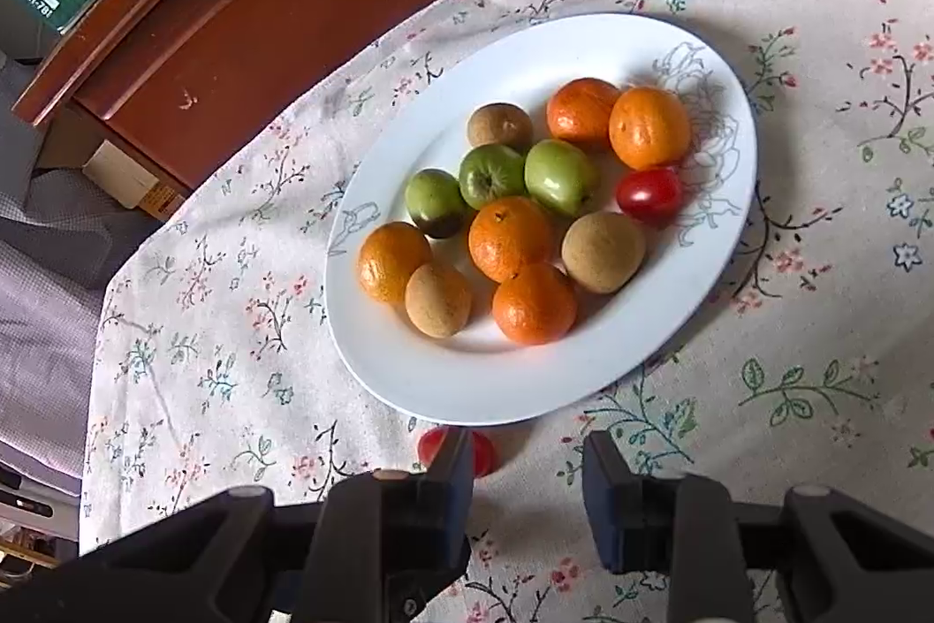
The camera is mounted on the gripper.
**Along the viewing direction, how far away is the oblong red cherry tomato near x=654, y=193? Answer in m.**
0.228 m

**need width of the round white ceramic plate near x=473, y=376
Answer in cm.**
19.9 cm

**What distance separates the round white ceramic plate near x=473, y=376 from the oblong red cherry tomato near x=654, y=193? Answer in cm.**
9.4 cm

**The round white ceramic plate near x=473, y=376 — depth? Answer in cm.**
24.2 cm

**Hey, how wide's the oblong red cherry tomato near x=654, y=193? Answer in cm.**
2.5 cm

